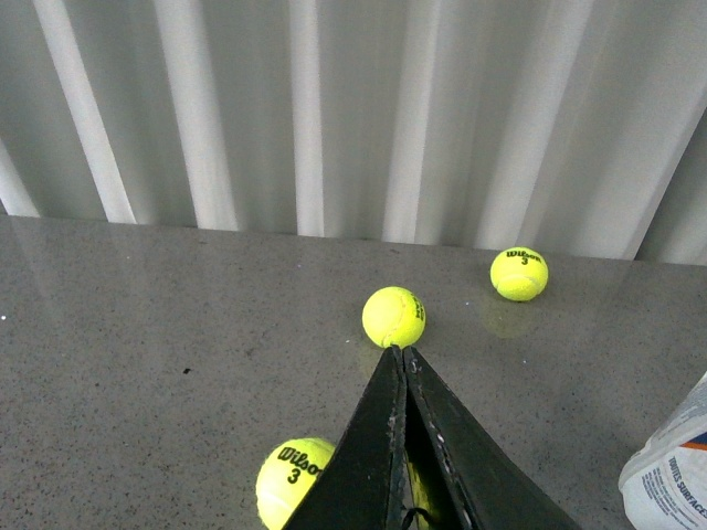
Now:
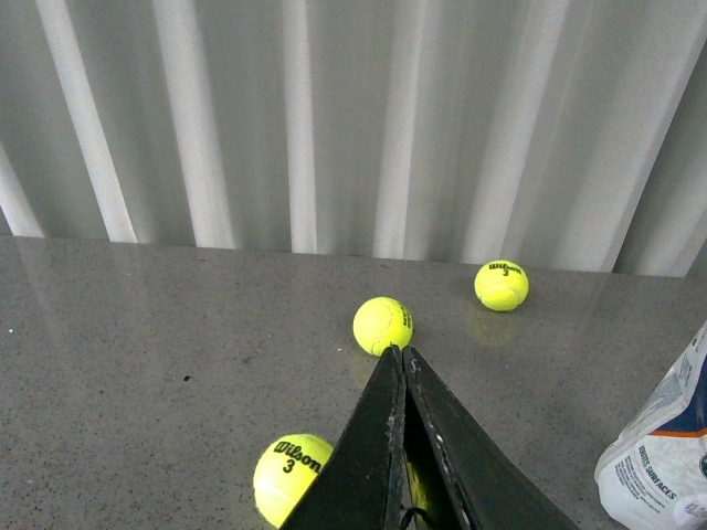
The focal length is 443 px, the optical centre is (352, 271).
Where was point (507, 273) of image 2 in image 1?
[526, 261]
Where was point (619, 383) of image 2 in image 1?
[643, 381]
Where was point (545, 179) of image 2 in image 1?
[568, 160]
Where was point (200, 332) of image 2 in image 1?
[201, 321]
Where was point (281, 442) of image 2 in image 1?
[285, 447]
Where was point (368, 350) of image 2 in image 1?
[378, 343]
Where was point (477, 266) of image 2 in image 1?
[493, 252]
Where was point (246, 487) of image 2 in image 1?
[249, 491]
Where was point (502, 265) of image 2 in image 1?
[520, 253]
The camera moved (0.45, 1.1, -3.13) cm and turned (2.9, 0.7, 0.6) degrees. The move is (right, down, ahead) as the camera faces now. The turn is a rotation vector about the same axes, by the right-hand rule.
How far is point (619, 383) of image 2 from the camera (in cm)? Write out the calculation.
In image 1: (643, 381)
Lens distortion: small
Without the rotation = (643, 381) rotated by (-2.9, -0.7, -0.6) degrees = (641, 401)
Shift in x = 641 − 619 = 22 px
Pixels from centre = 641 − 352 = 289 px
Depth = (focal length × move right − pixels from centre × move ahead) / shift = (443 × 0.45 − 289 × (-3.13)) / 22 = (199.35 − (-904.57)) / 22 = 1103.92 / 22 = 50.2 cm
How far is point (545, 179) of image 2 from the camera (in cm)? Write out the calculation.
In image 1: (568, 160)
Lens distortion: small
Without the rotation = (568, 160) rotated by (-2.9, -0.7, -0.6) degrees = (558, 182)
Shift in x = 558 − 545 = 13 px
Pixels from centre = 558 − 352 = 206 px
Depth = (focal length × move right − pixels from centre × move ahead) / shift = (443 × 0.45 − 206 × (-3.13)) / 13 = (199.35 − (-644.78)) / 13 = 844.13 / 13 = 64.9 cm
